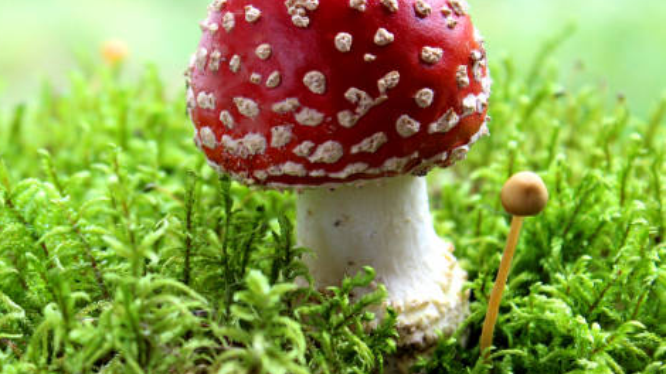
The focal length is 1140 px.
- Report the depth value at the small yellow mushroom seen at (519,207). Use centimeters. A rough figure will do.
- ~22cm.
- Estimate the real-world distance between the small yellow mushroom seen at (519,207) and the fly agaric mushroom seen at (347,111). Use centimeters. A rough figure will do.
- ~4cm.
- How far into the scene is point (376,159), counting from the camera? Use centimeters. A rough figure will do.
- ~24cm.
